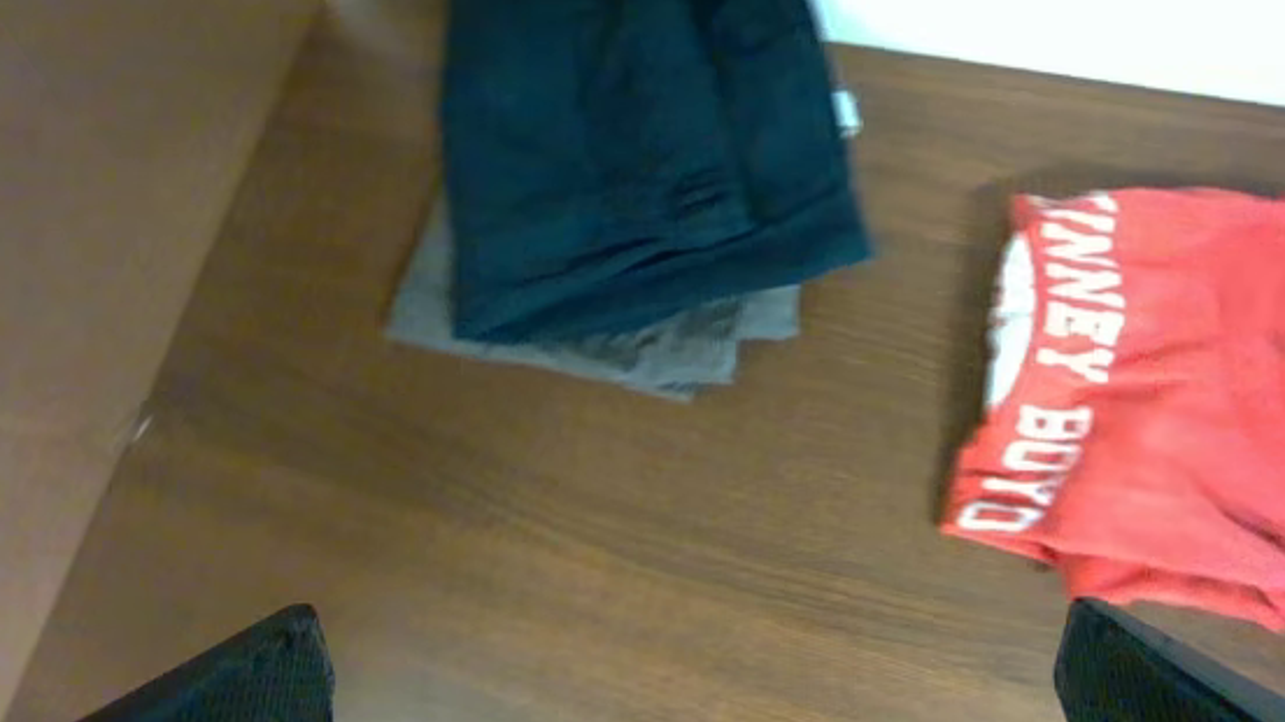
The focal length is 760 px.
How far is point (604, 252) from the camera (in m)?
0.502
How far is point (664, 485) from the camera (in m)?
0.516
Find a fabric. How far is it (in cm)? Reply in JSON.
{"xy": [1146, 455], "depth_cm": 43.1}
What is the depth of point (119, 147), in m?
0.536
